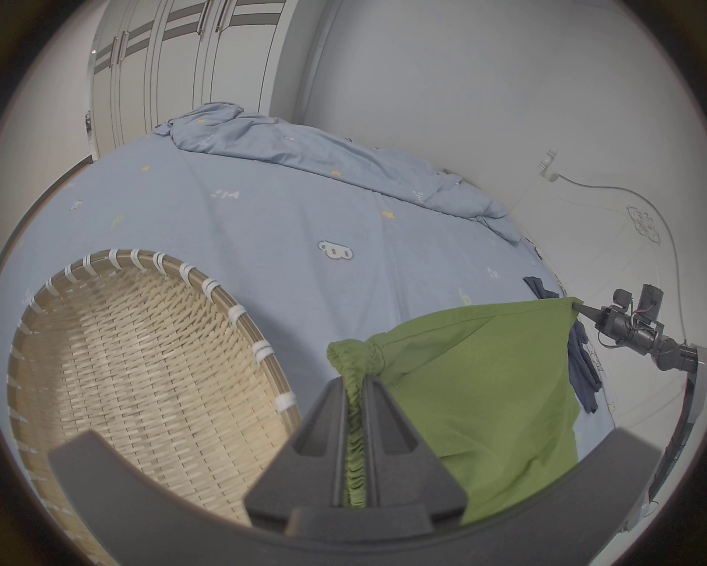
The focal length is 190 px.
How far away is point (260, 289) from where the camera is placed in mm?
192

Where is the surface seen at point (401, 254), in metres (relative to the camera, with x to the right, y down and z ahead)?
(0.081, -0.048, 0.318)

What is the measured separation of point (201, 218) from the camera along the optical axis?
0.731 ft

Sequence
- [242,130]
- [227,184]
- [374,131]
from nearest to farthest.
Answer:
[227,184]
[242,130]
[374,131]

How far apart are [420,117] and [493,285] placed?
1.333 m

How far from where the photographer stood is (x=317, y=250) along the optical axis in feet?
0.851

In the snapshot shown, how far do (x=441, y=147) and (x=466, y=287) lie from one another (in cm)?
141.1

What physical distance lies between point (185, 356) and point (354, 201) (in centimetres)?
38.1

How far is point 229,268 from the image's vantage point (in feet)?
0.632

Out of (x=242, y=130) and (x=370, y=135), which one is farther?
(x=370, y=135)

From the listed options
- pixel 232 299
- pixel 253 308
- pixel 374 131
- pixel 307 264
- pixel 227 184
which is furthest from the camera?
pixel 374 131

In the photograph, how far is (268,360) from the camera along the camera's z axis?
87mm

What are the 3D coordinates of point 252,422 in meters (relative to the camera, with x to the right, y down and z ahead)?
(-0.068, 0.094, 0.101)

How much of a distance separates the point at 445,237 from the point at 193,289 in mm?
476

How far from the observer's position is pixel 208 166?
31.9 centimetres

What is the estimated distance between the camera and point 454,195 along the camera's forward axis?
0.559 meters

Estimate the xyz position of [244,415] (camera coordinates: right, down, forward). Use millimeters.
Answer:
(-76, 92, 105)

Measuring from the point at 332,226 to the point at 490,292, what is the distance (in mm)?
348

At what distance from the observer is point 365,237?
1.027ft

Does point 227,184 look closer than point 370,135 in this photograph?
Yes

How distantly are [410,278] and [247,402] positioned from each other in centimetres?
25.7

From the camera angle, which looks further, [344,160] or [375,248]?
[344,160]

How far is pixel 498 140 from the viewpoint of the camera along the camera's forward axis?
1065 millimetres
